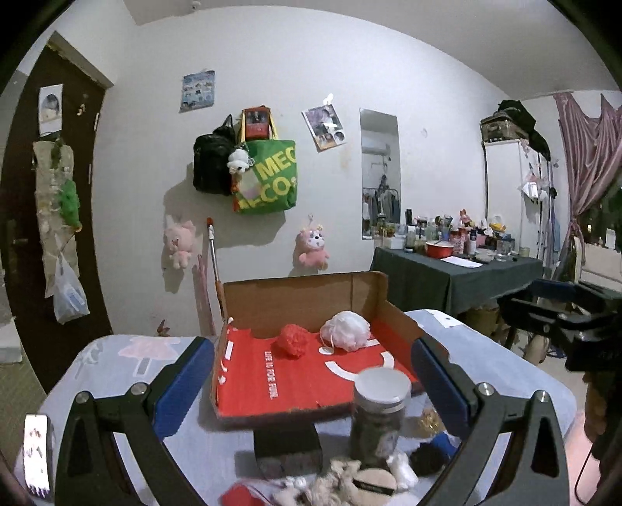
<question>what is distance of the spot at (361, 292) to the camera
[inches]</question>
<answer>21.3 inches.</answer>
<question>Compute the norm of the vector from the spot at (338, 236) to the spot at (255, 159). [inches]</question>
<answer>26.5 inches.</answer>
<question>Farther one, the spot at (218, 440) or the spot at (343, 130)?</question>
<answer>The spot at (343, 130).</answer>
